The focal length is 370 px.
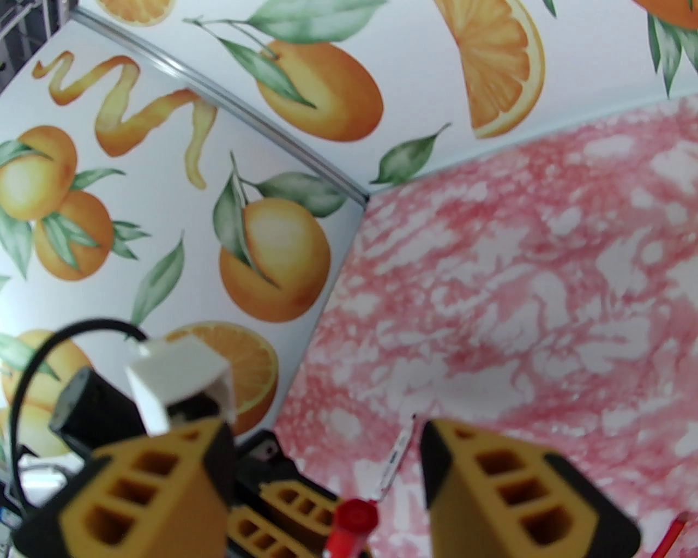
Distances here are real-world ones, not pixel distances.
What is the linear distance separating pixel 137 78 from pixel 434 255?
0.731m

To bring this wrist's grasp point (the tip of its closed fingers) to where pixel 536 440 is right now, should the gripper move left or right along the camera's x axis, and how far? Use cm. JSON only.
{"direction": "right", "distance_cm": 20.2}

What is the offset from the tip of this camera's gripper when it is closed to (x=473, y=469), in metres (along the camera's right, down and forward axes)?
(0.027, -0.007, -0.030)

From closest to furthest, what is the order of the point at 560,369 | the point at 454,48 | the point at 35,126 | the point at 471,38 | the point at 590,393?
the point at 590,393 < the point at 560,369 < the point at 471,38 < the point at 454,48 < the point at 35,126

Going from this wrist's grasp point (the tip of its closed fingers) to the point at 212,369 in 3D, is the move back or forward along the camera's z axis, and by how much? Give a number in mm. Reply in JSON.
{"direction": "forward", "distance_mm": 54}

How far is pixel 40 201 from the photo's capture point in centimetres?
54.3

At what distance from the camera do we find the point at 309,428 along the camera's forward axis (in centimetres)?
58.4

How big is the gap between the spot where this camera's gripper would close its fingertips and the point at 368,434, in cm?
43.0

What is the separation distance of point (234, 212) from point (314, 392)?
0.411 m

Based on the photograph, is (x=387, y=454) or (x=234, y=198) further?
(x=234, y=198)

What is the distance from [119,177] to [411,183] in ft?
1.995

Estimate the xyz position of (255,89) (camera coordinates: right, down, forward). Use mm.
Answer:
(-155, -371, 702)

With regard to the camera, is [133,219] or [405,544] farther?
[133,219]

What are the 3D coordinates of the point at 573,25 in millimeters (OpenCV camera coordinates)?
(316, -305, 294)

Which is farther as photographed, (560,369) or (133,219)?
(133,219)

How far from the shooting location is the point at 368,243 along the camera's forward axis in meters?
0.750

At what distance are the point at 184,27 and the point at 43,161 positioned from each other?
1.322ft

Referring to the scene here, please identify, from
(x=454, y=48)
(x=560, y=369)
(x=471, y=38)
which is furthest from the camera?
(x=454, y=48)

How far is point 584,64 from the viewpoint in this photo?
0.335 meters

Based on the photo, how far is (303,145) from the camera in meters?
0.830

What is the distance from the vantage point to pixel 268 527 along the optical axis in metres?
0.133

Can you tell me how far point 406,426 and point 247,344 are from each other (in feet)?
1.450

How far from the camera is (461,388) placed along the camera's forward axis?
39.2 centimetres

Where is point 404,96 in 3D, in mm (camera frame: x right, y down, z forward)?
(133, -289, 574)

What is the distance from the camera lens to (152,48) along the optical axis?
647mm

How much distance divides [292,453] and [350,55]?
0.694m

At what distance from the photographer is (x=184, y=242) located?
70.9cm
